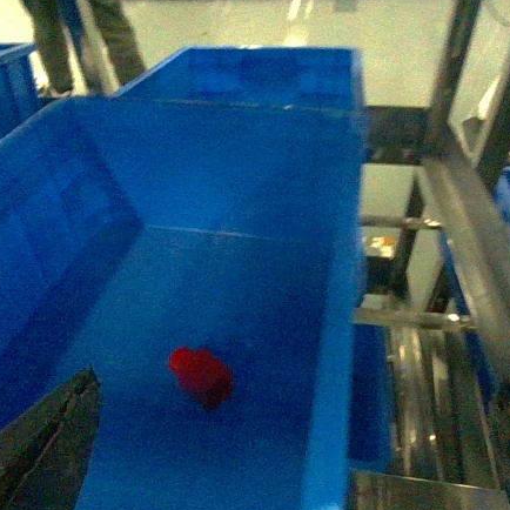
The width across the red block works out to 3.9 cm.
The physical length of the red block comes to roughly 6.0 cm.
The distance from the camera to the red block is 39.2 cm.
